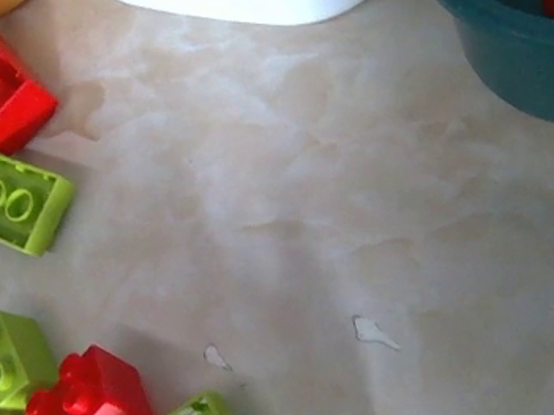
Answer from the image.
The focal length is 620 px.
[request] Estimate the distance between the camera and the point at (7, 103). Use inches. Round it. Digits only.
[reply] 10
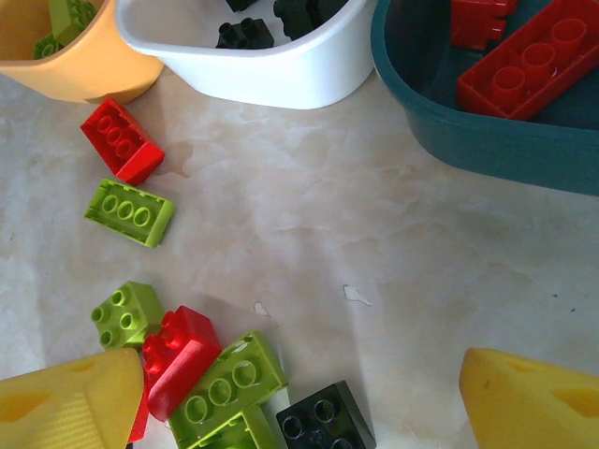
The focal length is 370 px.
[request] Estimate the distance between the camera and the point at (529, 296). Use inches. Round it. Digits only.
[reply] 6
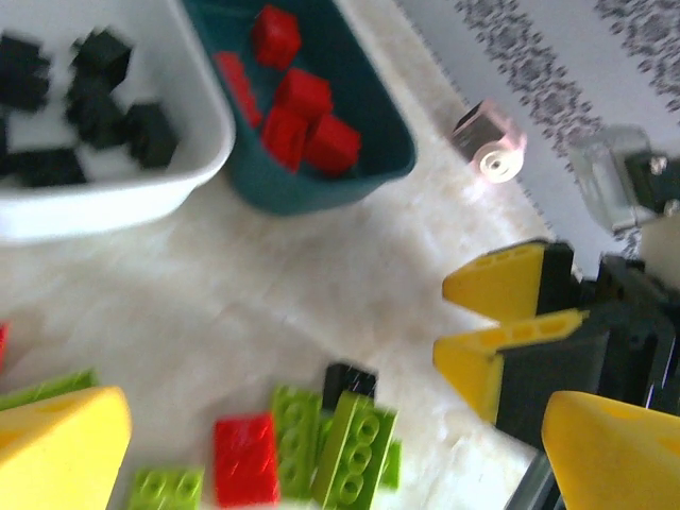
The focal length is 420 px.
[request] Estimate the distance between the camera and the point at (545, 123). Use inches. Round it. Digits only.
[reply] 24
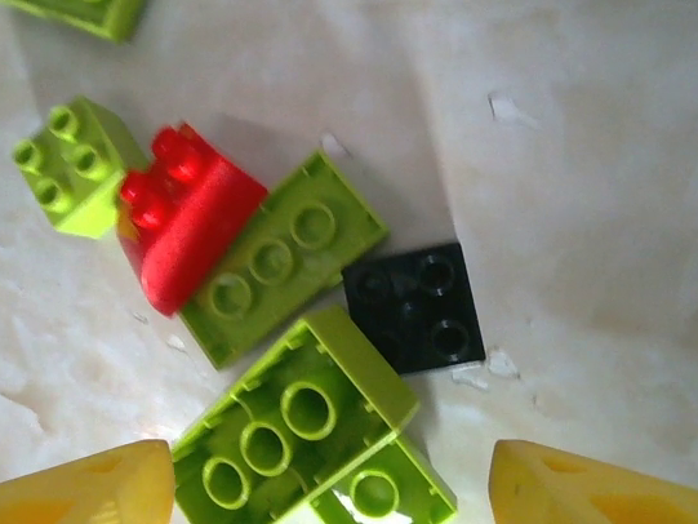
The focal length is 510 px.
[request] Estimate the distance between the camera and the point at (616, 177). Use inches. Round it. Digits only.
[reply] 6
